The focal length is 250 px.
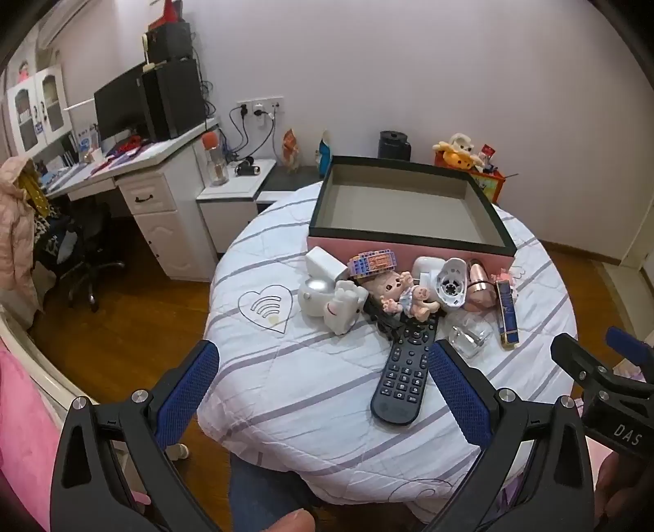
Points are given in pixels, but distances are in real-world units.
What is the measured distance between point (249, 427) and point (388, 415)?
0.13 m

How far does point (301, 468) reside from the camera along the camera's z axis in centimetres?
17.4

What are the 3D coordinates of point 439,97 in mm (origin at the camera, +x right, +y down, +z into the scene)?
(567, -819, 903)

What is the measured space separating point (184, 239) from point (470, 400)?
1203 millimetres

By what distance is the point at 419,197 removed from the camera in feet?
1.45

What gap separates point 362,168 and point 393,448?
17.75 inches

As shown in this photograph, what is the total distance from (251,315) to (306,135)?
114.0 cm

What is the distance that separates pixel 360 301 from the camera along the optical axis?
251 mm

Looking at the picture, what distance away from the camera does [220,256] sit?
132.0 cm

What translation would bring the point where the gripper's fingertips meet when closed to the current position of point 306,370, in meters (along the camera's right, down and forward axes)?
(-0.014, 0.064, 0.102)

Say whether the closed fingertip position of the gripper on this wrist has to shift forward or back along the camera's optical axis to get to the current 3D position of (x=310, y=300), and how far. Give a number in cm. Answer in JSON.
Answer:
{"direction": "forward", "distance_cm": 12.2}

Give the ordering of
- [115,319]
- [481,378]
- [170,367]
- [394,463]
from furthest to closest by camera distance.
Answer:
[115,319]
[170,367]
[394,463]
[481,378]

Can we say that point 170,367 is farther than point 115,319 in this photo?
No

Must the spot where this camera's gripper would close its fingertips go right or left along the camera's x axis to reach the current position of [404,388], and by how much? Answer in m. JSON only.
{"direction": "right", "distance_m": 0.075}

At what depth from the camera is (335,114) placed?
1.06m

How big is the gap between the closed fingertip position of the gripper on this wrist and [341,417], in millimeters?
121

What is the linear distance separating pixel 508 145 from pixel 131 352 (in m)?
2.27

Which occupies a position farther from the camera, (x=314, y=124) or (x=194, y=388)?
(x=314, y=124)

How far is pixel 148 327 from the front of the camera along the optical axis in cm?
107.7

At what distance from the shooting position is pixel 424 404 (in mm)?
199

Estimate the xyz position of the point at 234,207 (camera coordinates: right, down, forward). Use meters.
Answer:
(-0.388, -0.274, 1.062)

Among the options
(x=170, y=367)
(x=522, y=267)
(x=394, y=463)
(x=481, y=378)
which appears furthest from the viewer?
(x=170, y=367)

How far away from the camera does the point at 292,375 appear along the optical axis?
0.23 meters

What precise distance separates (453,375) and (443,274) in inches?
7.97

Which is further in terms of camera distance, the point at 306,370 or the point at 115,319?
the point at 115,319

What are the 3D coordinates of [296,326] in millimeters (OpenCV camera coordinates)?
(-26, 62, 267)

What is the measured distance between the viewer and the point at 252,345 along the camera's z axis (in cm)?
25.2
